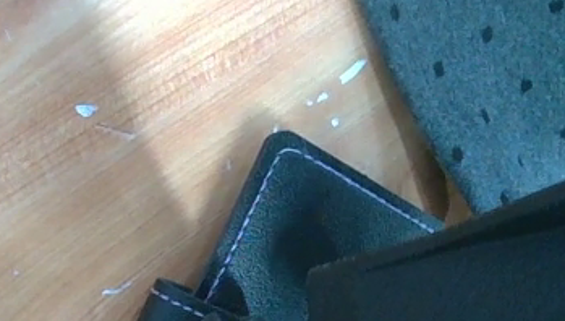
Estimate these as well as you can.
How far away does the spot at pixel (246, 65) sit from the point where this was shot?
16.2 cm.
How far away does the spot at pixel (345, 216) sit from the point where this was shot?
16.2 cm.
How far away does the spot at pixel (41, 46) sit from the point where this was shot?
13.4 cm.
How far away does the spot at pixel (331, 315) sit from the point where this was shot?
13.4 cm.
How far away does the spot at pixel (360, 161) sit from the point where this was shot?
18.7 cm.
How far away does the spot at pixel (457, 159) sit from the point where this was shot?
18.9 cm.
